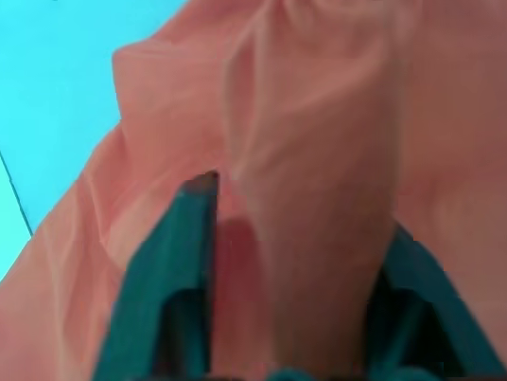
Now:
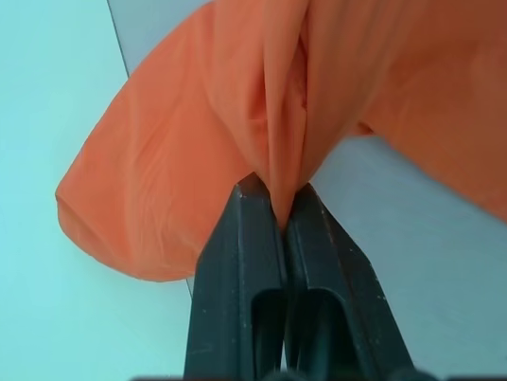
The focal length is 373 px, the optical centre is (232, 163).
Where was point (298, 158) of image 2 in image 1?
moved
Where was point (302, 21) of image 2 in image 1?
moved
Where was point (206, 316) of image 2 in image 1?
on the gripper
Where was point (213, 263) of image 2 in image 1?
on the gripper
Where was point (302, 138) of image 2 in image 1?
moved
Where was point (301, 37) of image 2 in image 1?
moved
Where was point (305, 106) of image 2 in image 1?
moved
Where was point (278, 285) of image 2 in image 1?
on the gripper
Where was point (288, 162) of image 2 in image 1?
moved
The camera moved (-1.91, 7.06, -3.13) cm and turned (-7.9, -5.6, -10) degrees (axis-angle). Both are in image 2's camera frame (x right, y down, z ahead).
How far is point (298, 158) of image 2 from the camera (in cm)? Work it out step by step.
Same point in image 1: it moved, so can't triangulate
Depth by eye ≈ 7.1 cm
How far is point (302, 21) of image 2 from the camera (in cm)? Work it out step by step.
Same point in image 1: it moved, so can't triangulate
Depth by eye ≈ 6.6 cm
